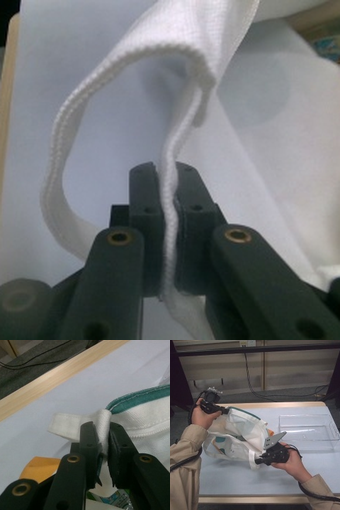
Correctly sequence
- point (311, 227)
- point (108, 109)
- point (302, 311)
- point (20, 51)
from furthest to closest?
point (20, 51)
point (108, 109)
point (311, 227)
point (302, 311)

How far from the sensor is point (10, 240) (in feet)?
0.622

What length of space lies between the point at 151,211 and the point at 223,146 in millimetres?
126

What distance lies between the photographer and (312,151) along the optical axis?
18.8cm

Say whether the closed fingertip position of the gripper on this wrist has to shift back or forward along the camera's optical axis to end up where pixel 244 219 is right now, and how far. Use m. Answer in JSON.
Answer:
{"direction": "forward", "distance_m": 0.064}

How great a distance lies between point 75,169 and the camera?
0.219m

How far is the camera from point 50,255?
0.183m

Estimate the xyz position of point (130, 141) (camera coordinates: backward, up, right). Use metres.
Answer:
(-0.232, 0.022, -0.030)

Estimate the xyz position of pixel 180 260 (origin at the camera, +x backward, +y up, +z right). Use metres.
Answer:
(-0.082, -0.024, 0.003)

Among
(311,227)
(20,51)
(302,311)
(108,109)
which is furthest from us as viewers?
(20,51)

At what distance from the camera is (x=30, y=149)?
0.231 m

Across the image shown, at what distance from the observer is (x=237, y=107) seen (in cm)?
21.4

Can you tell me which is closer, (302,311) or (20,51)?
(302,311)

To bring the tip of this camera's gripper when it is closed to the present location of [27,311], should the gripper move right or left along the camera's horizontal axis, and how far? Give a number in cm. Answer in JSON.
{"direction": "left", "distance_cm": 2.0}

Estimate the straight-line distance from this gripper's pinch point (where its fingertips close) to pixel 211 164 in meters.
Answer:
0.087

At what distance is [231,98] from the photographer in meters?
0.218

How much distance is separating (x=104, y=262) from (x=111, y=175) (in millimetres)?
157

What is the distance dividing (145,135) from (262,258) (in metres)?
0.178

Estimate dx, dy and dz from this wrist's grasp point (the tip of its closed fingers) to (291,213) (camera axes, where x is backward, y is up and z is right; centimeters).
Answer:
(-6.5, -1.7, 7.0)

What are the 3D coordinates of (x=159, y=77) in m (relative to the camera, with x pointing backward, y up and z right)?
(-0.254, 0.076, -0.009)

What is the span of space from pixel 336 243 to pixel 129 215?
13.3cm

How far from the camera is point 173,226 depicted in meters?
0.083

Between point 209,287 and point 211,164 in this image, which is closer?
point 209,287

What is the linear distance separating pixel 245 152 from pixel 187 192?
0.116 m

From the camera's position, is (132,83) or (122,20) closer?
(132,83)

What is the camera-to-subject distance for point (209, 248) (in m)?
0.079

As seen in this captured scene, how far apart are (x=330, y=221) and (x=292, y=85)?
3.56 inches
